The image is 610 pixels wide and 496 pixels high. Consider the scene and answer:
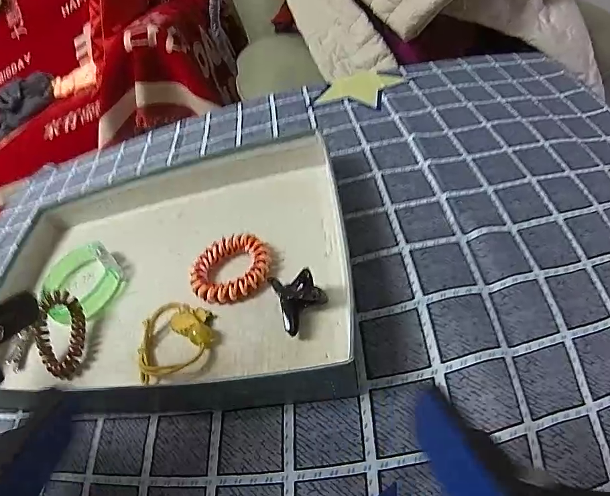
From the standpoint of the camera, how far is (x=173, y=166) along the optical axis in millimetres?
344

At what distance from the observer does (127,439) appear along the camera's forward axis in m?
0.201

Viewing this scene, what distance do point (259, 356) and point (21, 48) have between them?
1755 millimetres

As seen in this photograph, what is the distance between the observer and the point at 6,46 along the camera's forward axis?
4.067 feet

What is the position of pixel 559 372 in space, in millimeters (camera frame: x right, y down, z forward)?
(135, 60, 178)

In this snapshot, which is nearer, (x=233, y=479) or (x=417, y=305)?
(x=233, y=479)

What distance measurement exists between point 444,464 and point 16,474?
0.331 feet

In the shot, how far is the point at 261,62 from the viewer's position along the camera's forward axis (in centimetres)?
74.0

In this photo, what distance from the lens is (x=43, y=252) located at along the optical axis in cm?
34.7

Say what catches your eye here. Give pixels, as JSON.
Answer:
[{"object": "brown coil hair tie", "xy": [61, 333]}, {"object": "green bangle", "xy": [82, 277]}, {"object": "cream tray", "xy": [340, 286]}, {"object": "orange coil tie", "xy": [232, 269]}]

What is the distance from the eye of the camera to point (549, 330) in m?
0.196

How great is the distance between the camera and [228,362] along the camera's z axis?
0.740 feet

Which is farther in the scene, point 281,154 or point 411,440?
point 281,154

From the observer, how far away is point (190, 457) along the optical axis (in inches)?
7.46

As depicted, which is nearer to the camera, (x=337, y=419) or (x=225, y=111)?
(x=337, y=419)

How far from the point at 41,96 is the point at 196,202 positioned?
126.2 cm

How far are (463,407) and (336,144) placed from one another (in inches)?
10.09

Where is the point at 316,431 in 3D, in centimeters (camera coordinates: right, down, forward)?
(0.7, 8.9, 19.0)
